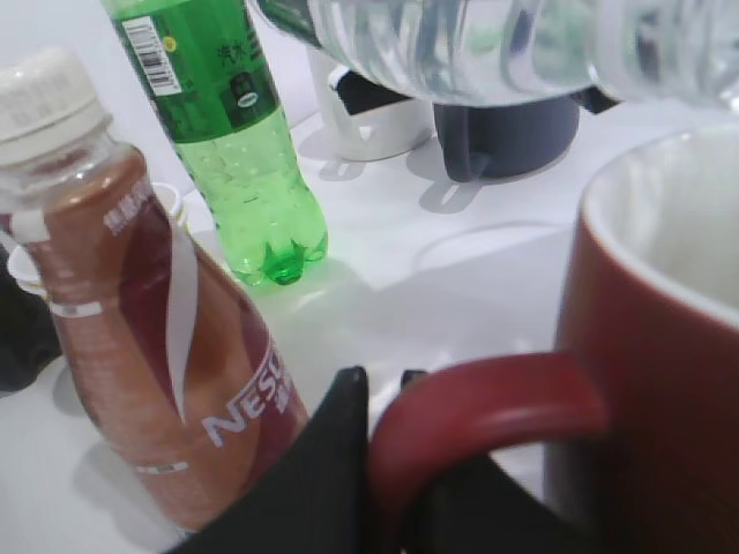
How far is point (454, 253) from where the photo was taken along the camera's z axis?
0.986 ft

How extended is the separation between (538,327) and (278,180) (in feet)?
0.481

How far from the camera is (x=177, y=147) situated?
0.894 ft

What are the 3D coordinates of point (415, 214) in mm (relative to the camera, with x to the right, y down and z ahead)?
(28, -26, 345)

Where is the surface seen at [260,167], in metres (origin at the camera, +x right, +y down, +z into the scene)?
(-0.054, -0.044, 0.282)

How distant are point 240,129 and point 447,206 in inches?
5.32

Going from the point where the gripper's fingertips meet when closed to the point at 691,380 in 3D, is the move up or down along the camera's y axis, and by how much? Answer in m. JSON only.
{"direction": "up", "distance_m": 0.018}

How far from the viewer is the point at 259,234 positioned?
0.992ft

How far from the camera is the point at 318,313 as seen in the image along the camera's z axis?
287 mm

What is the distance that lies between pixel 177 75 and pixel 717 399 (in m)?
0.239

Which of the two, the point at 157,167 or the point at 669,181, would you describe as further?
the point at 157,167

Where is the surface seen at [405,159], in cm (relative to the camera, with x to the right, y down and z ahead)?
(2.6, -7.1, 41.2)

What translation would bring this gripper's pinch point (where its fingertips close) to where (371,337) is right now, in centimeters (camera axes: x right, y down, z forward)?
(-0.2, 0.5, 14.1)

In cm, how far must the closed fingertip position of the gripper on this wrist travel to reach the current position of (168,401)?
6.0

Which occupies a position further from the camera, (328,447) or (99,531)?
(99,531)

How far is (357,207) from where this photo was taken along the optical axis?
1.218ft

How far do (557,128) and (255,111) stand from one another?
0.179 m

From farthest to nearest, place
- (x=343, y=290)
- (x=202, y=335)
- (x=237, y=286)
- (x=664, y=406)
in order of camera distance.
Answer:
(x=343, y=290) > (x=237, y=286) > (x=202, y=335) > (x=664, y=406)

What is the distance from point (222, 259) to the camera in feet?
1.166

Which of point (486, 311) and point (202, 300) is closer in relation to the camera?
point (202, 300)

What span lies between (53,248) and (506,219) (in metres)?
0.237

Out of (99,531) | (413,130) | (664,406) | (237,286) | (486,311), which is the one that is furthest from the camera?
(413,130)

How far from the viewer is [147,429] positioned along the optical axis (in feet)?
0.490

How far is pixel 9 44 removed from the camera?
1.169ft

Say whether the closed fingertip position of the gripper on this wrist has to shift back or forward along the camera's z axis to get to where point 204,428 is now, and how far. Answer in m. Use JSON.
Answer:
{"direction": "forward", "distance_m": 0.032}

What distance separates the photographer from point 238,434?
15.8 centimetres

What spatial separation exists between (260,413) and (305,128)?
0.395 meters
